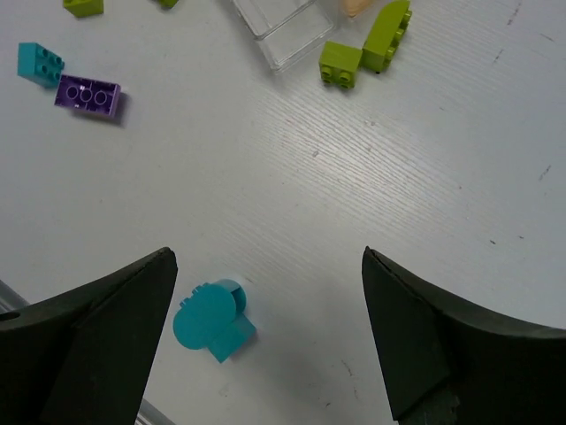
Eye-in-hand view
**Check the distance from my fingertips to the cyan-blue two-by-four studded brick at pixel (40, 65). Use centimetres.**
33.7

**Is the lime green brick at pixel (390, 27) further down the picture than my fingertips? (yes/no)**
No

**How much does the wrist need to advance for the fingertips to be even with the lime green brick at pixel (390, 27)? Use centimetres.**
20.8

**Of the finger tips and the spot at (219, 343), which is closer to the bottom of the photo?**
The spot at (219, 343)

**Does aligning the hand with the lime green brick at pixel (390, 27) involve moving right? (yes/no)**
Yes

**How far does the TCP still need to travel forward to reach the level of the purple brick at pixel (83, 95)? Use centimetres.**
21.9

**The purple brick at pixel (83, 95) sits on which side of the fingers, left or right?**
left

